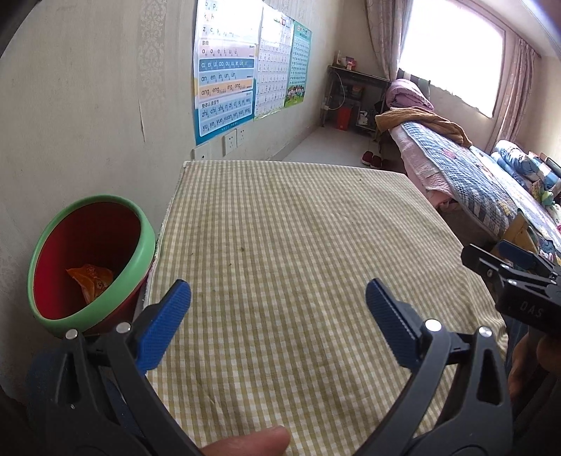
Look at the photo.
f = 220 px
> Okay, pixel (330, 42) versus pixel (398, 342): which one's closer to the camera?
pixel (398, 342)
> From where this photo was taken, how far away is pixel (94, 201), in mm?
270
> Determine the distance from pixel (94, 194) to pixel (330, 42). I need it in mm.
2374
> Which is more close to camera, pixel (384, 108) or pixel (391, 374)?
pixel (391, 374)
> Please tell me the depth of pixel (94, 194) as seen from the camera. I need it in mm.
350
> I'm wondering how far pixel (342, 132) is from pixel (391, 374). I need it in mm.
2424
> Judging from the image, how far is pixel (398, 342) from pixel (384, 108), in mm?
2469
